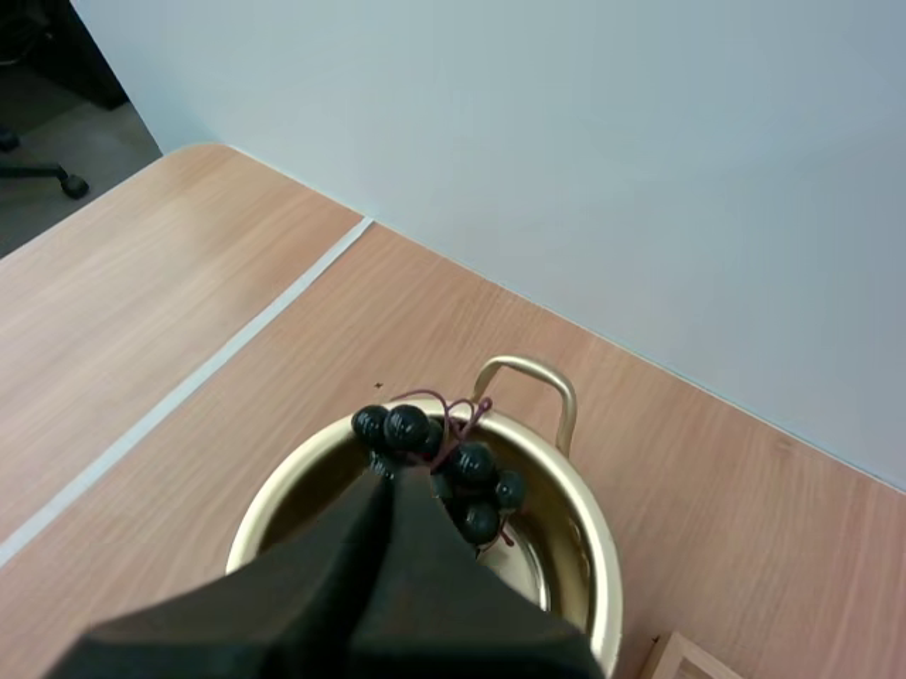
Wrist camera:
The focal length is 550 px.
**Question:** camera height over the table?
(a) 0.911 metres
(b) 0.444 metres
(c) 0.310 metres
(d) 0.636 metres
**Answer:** c

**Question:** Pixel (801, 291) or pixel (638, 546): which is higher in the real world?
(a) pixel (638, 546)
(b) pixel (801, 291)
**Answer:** b

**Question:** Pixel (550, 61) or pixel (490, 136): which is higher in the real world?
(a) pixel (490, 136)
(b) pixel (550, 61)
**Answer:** b

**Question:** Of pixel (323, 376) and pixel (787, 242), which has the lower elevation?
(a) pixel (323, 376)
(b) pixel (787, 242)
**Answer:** a

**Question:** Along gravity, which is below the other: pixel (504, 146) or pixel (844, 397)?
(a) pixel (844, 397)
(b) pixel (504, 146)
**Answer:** a

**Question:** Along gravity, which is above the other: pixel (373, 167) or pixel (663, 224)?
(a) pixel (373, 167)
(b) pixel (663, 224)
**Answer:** b

